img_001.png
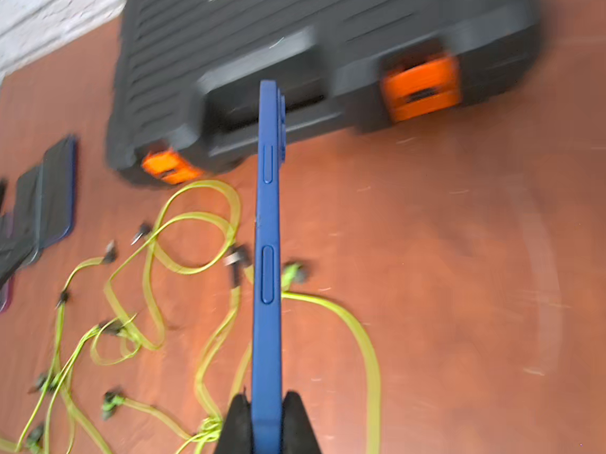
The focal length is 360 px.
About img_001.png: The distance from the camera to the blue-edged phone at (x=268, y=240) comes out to 0.099 metres.
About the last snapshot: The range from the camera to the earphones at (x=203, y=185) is 0.361 metres.
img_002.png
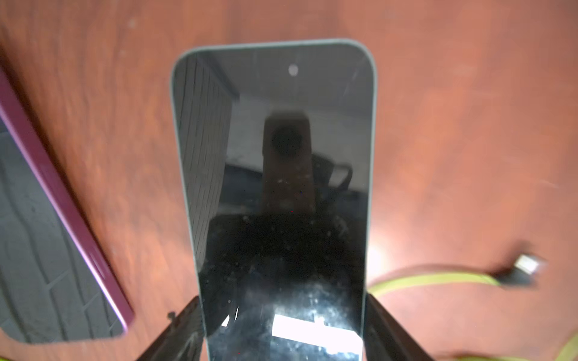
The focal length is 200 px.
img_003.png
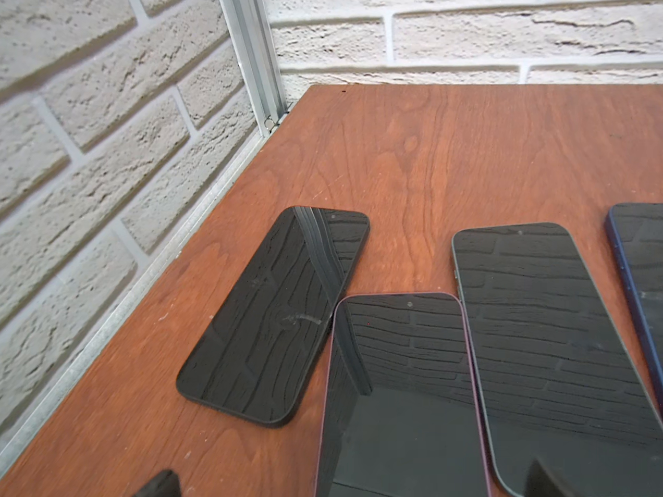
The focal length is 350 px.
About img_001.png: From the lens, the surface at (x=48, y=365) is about 0.405 metres away.
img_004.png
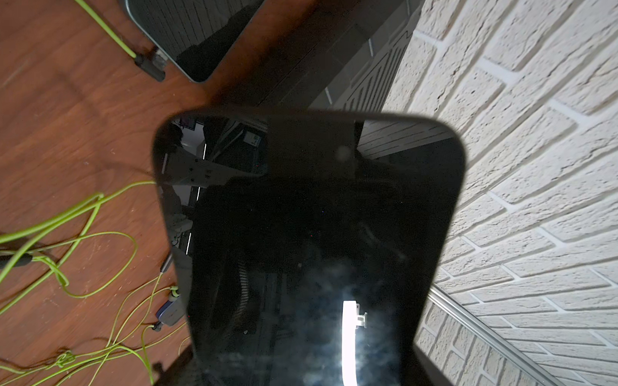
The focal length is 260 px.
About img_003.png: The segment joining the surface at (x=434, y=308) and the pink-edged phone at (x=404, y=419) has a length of 0.062 metres.
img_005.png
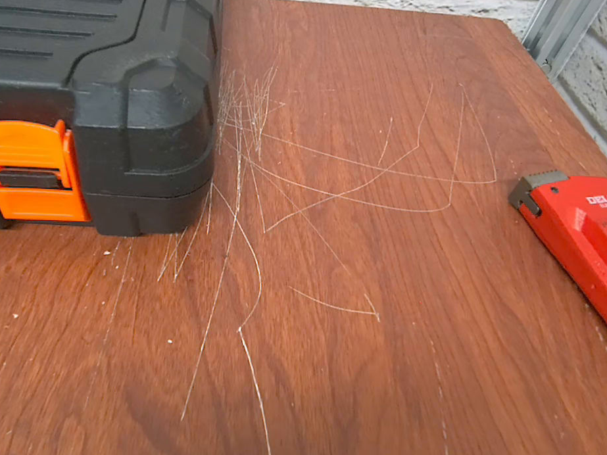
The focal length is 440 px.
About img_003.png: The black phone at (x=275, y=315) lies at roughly 0.217 metres from the camera.
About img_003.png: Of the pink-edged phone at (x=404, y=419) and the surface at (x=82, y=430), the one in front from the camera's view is the pink-edged phone at (x=404, y=419).
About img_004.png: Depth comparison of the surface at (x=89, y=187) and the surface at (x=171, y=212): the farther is the surface at (x=89, y=187).
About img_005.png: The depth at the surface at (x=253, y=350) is 0.188 metres.
